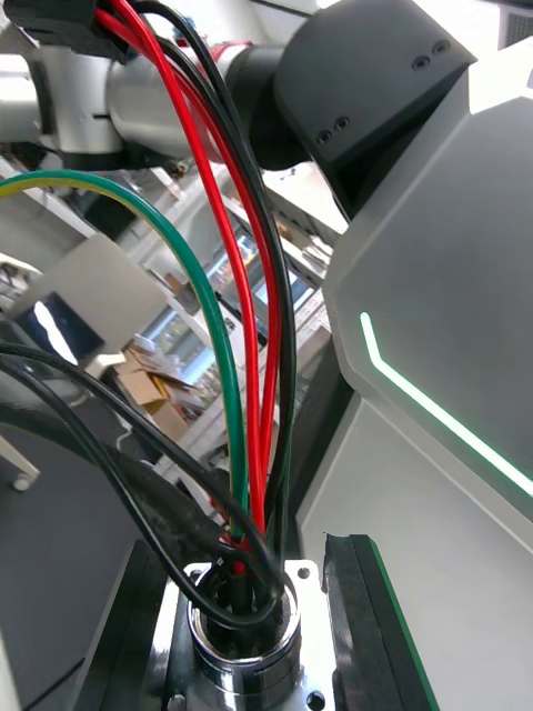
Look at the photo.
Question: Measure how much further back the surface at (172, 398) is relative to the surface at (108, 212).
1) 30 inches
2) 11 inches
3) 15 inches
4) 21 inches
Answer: 4

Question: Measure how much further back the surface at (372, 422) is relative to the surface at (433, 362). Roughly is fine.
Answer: 1 inch

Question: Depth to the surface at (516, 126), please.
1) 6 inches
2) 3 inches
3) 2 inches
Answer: 1

